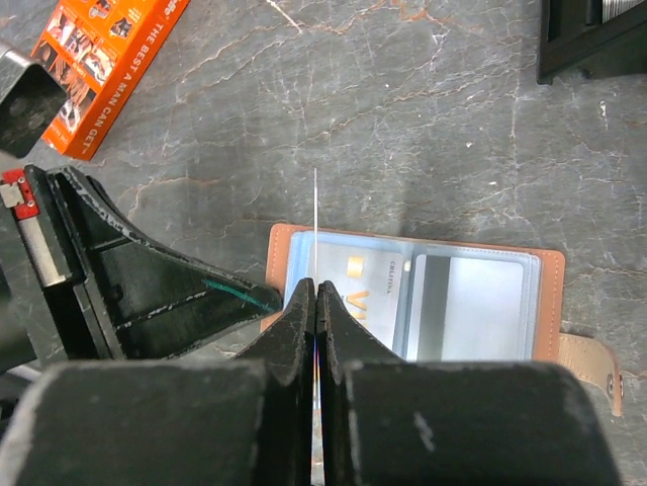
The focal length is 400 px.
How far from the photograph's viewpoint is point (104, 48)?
12.10 inches

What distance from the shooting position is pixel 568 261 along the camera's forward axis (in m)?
0.20

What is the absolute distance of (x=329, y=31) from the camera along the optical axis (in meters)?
0.26

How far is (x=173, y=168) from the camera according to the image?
0.30m

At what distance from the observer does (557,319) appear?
0.20 metres

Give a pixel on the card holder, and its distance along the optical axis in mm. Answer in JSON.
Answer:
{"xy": [551, 294], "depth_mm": 201}

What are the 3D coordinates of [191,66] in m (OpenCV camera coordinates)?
(-0.101, -0.137, 0.304)

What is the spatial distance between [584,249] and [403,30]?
0.536 feet

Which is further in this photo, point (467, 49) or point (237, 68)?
point (237, 68)

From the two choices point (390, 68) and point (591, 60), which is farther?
point (390, 68)

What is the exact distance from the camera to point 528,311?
0.663 feet

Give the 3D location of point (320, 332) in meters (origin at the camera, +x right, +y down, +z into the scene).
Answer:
(0.000, 0.022, 0.098)

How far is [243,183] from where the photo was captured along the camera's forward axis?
0.916ft

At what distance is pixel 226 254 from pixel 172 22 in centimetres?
19.1

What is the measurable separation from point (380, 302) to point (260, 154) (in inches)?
5.18

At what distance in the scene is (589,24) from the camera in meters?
0.16

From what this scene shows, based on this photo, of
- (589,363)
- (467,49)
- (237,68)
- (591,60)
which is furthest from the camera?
(237,68)

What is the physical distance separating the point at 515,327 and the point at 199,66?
28.1 centimetres
